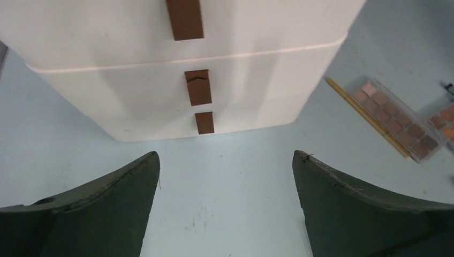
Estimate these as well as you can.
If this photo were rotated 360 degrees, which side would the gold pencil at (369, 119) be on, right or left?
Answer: right
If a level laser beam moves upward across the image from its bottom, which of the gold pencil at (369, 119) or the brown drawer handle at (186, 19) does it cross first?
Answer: the gold pencil
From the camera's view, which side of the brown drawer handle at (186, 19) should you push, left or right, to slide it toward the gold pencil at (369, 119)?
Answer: left
